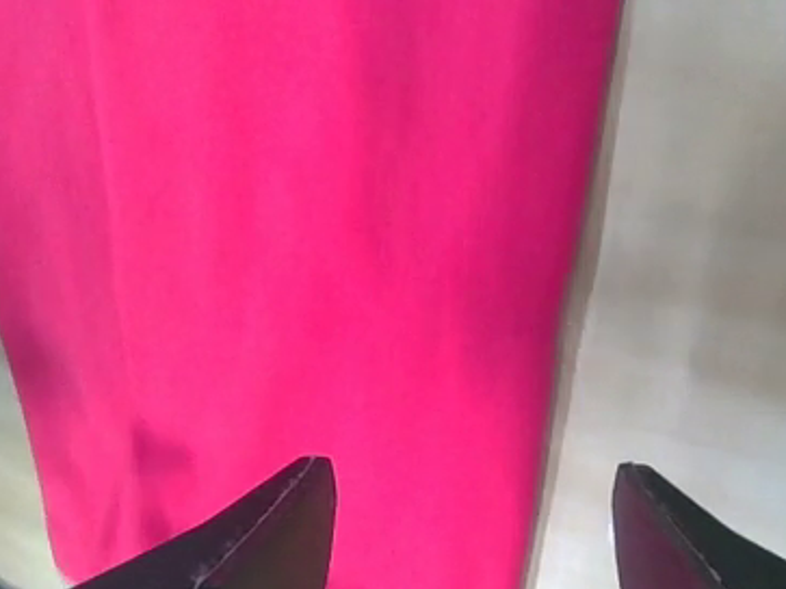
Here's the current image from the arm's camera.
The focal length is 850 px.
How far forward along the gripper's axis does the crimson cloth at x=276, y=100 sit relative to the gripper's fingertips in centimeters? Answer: 8.7
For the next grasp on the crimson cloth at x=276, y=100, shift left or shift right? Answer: left
